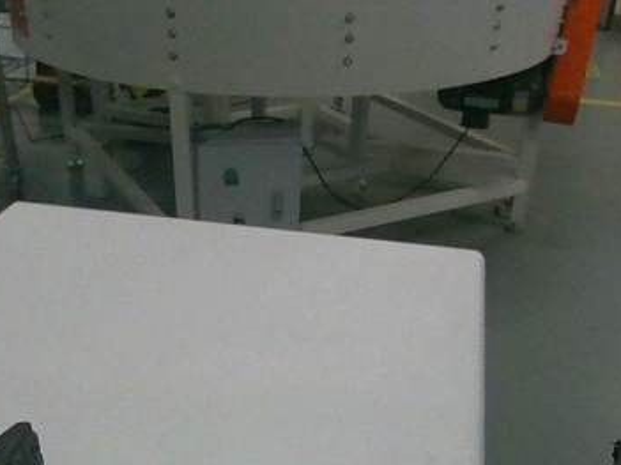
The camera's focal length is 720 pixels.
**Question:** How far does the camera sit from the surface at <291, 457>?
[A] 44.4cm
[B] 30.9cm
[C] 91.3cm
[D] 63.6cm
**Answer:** [A]

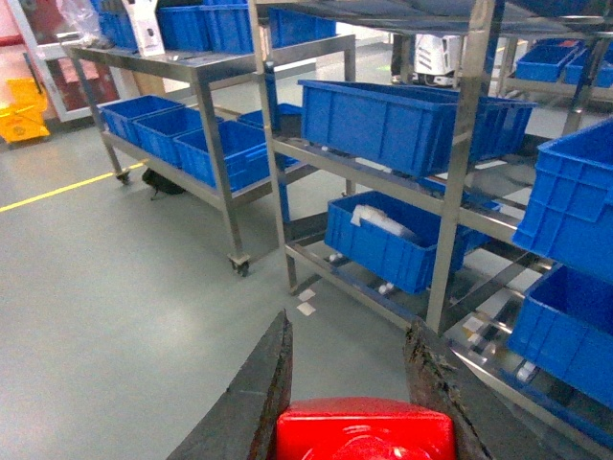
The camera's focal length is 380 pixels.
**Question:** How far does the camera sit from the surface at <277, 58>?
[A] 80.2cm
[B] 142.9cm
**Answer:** [B]

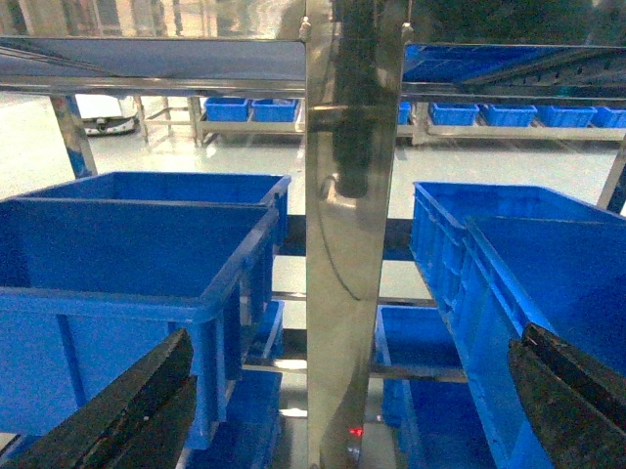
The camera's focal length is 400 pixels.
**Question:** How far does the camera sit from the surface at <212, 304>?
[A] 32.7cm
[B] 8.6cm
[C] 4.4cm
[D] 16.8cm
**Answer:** [A]

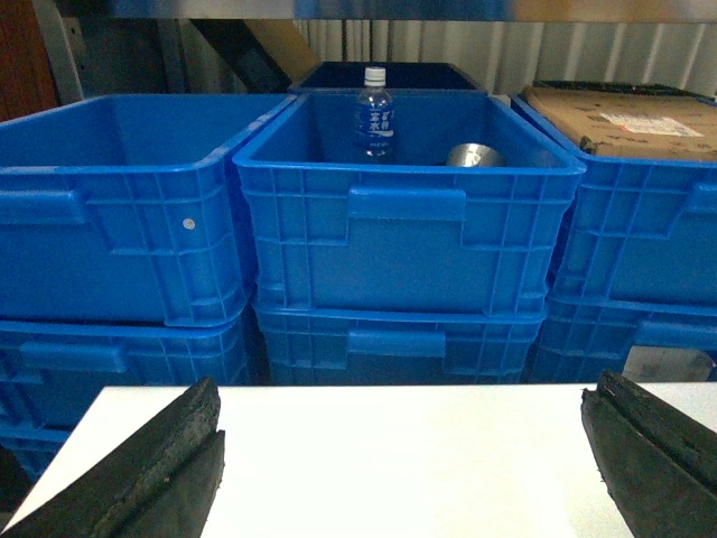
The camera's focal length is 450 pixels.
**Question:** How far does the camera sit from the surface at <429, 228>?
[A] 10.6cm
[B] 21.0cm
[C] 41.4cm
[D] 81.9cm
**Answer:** [C]

